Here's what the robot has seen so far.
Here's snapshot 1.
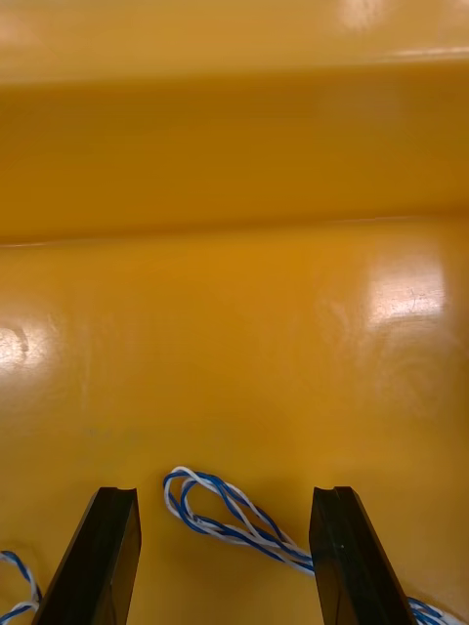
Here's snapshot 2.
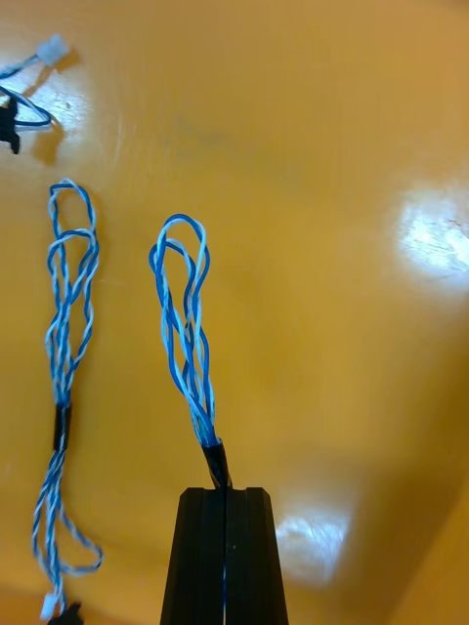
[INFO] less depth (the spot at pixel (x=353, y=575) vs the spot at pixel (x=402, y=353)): the spot at pixel (x=402, y=353)
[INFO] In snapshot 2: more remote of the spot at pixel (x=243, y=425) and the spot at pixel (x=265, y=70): the spot at pixel (x=243, y=425)
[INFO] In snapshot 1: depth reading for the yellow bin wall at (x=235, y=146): 82 millimeters
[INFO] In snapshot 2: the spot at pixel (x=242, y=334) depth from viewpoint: 138 millimeters
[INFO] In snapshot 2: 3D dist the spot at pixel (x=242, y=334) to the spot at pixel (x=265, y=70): 86 millimeters
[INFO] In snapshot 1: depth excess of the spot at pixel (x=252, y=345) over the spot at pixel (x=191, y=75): 58 millimeters
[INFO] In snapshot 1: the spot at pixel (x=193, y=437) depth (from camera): 117 millimeters
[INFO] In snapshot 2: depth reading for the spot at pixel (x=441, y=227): 128 millimeters
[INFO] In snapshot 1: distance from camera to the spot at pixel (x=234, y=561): 113 millimeters
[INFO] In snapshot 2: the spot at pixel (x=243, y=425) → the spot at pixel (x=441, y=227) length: 99 millimeters
